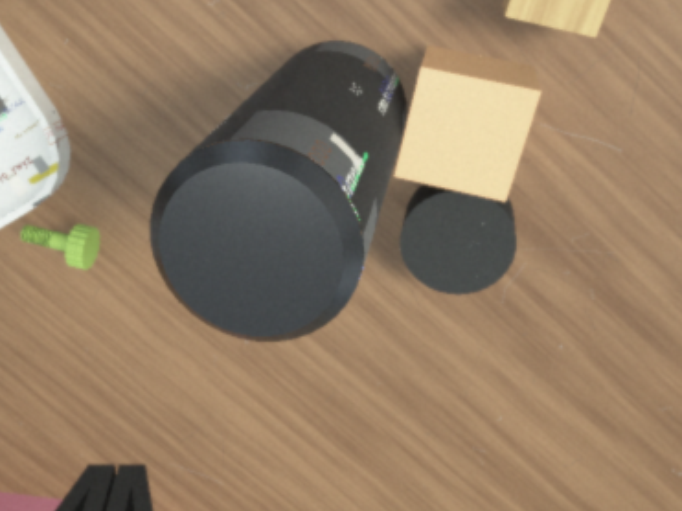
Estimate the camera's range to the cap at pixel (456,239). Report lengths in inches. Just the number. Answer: 11.5
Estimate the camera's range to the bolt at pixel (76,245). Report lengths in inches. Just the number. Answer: 12.8
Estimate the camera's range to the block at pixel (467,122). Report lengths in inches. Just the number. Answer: 10.2
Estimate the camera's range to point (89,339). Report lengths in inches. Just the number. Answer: 14.5
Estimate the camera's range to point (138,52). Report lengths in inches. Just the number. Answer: 12.0
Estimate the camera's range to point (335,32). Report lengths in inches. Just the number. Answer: 11.4
